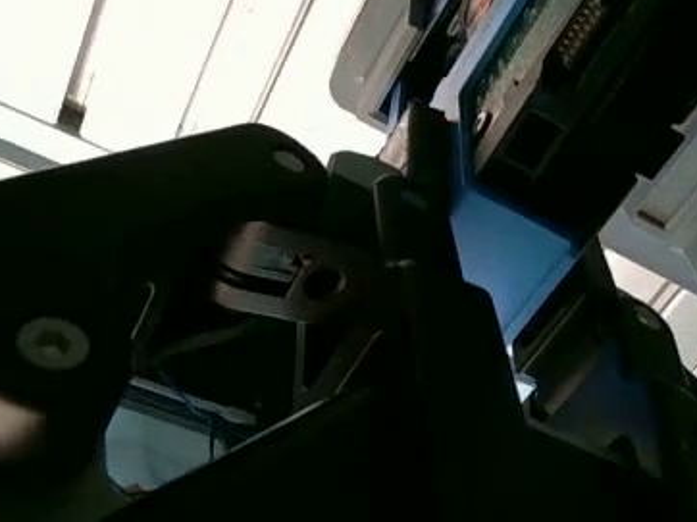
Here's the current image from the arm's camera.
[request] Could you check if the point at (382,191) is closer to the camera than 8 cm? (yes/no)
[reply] no
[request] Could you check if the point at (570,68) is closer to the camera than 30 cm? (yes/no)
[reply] yes
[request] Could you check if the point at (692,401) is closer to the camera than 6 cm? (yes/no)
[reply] no
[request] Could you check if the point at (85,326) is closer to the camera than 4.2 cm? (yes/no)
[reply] no
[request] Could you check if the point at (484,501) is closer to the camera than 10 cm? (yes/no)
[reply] yes
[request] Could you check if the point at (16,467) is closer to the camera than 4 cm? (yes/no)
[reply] no
